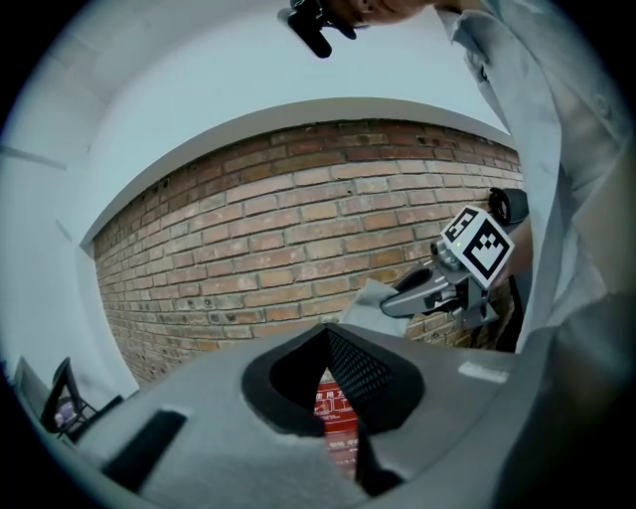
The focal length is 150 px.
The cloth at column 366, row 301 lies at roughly 22.4 cm from the camera.
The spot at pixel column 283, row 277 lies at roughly 45.6 cm from the camera.
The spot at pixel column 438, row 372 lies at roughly 4.2 cm from the camera.
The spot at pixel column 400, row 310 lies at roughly 19.8 cm from the camera.
